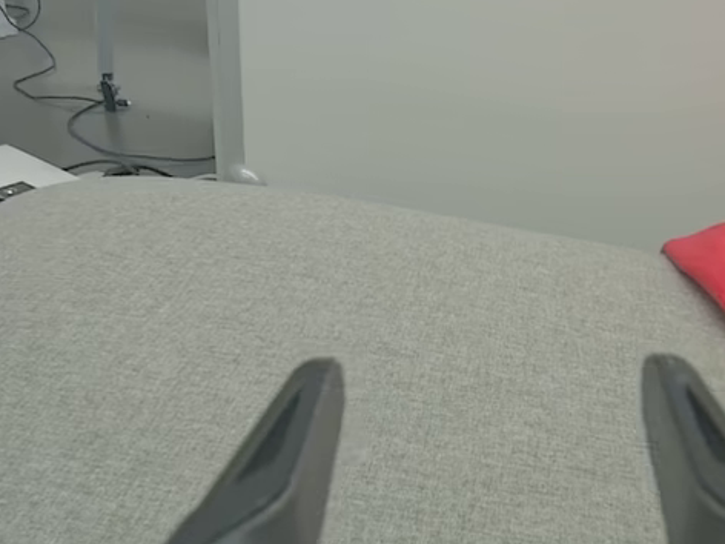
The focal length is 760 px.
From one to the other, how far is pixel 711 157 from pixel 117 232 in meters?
0.425

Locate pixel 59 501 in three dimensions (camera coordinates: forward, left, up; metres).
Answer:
(0.227, 0.088, -0.068)

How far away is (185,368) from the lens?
0.922 ft

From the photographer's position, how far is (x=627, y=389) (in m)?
0.277

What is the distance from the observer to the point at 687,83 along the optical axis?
0.537 metres

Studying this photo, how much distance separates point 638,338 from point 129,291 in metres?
0.215

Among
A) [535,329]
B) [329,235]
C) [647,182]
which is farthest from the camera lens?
[647,182]

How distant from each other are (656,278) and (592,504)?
0.568ft

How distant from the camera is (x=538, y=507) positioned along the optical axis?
224mm

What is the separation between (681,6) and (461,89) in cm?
17.1

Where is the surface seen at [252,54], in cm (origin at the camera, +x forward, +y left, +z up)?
(64.0, 8.6, 17.5)

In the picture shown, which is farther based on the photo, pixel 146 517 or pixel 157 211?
pixel 157 211

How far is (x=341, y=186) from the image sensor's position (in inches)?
26.21

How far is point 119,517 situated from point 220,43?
49.8 centimetres

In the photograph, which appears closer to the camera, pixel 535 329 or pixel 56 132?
pixel 535 329

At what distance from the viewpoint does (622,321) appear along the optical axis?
1.051ft

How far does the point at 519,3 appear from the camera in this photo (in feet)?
1.819

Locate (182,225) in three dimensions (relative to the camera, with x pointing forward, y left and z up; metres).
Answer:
(0.382, 0.086, 0.022)

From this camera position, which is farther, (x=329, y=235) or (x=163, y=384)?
(x=329, y=235)

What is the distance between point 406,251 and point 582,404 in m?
0.132

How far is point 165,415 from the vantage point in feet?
0.851

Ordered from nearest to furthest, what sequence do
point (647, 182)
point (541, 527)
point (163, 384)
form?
point (541, 527)
point (163, 384)
point (647, 182)

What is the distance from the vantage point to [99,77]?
149.7 cm
